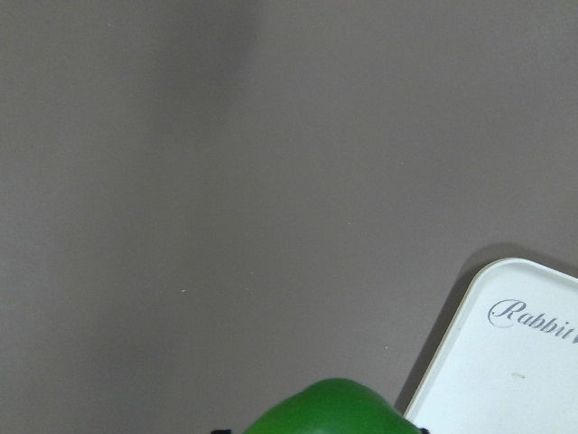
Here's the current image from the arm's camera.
As for the surface at [283, 414] and the surface at [460, 33], the farther away is the surface at [460, 33].
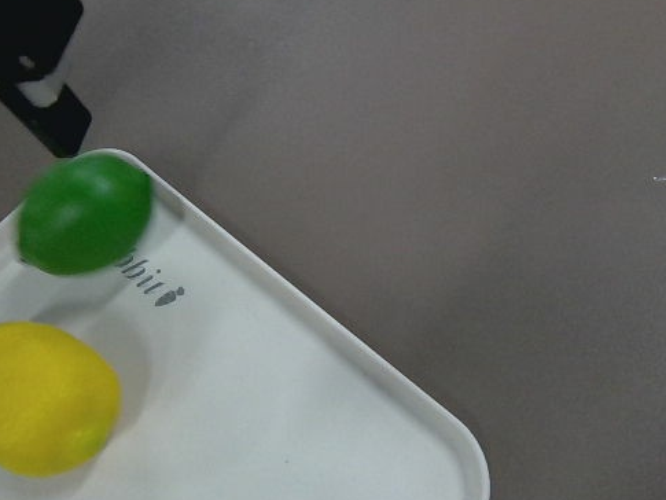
As for the surface at [474, 455] and the surface at [319, 212], the farther away is the surface at [319, 212].
